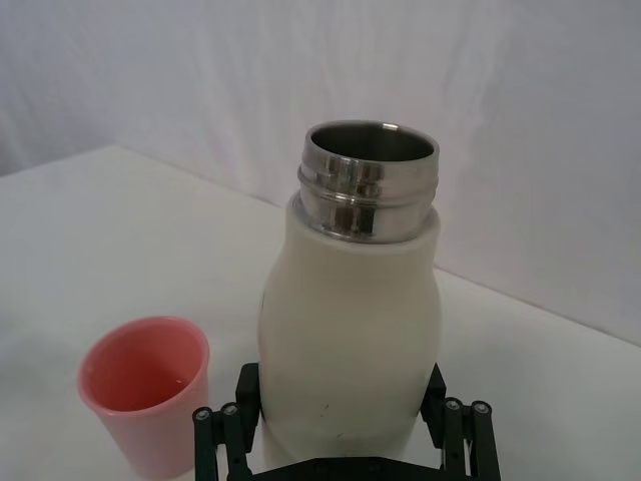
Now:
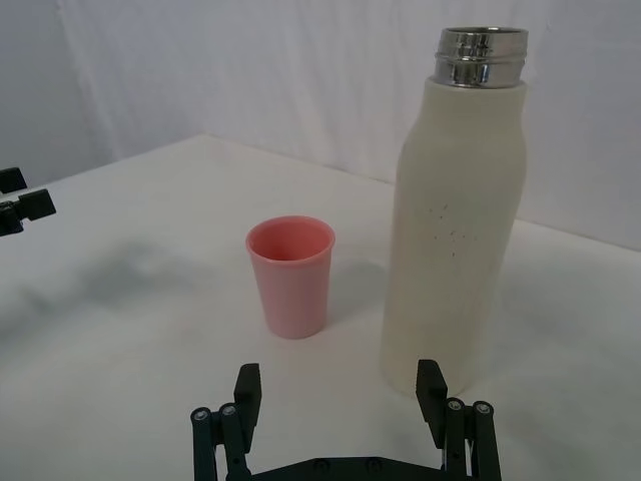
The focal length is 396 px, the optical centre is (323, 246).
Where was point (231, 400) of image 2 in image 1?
out of view
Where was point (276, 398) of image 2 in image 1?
out of view
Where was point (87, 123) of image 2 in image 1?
out of view
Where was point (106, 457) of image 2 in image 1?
out of view
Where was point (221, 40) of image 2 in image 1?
[125, 40]
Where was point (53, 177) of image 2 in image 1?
out of view
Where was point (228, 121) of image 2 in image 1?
[140, 134]
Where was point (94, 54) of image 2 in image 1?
out of view
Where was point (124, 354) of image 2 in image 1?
out of view
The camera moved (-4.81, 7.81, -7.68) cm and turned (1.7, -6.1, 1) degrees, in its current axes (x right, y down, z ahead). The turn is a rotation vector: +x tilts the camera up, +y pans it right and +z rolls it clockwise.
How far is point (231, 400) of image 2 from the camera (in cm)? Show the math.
In image 1: out of view, so can't triangulate
Depth ≈ 27.6 cm
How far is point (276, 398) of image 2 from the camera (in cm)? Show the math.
In image 1: out of view, so can't triangulate
Depth ≈ 27.7 cm
